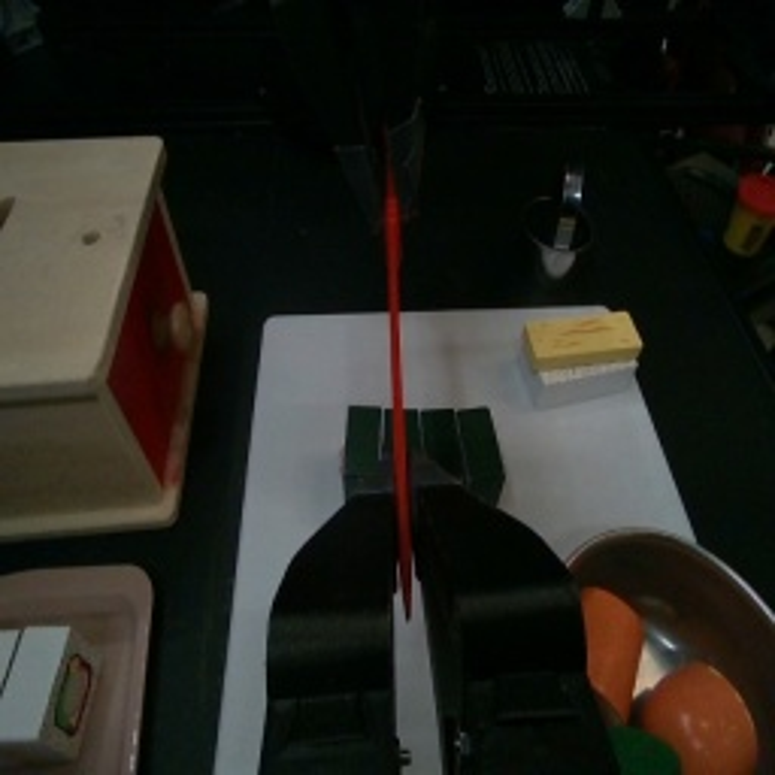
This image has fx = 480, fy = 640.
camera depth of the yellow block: 32 centimeters
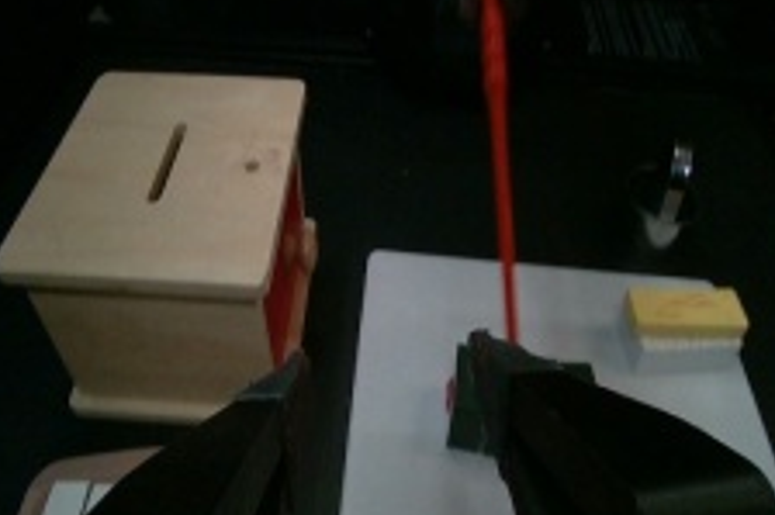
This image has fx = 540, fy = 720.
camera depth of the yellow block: 36 centimeters
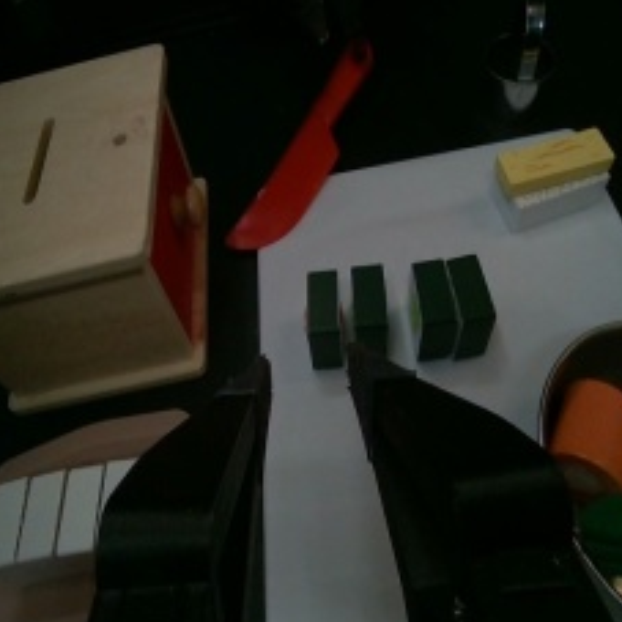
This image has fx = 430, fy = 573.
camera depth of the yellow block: 30 centimeters
